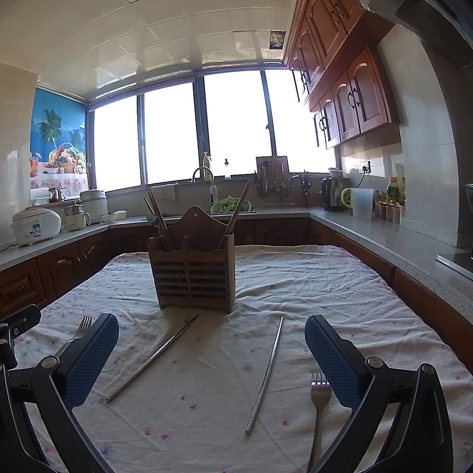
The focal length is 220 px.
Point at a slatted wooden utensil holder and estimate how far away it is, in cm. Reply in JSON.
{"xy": [196, 275], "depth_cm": 38.5}
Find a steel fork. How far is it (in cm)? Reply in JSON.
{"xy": [321, 390], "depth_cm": 17.7}
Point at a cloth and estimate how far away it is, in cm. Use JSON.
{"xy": [182, 417], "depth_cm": 18.1}
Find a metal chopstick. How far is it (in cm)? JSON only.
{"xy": [267, 376], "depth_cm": 22.8}
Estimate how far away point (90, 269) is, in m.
1.341
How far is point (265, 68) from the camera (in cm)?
165.4
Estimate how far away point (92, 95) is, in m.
1.911
